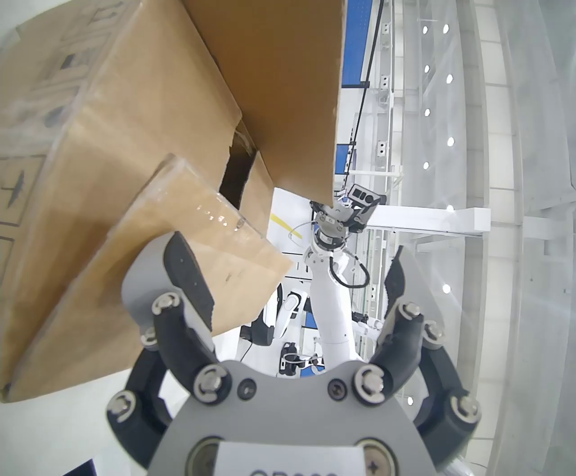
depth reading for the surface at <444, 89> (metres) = 5.3
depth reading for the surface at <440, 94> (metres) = 5.4
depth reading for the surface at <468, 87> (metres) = 4.7
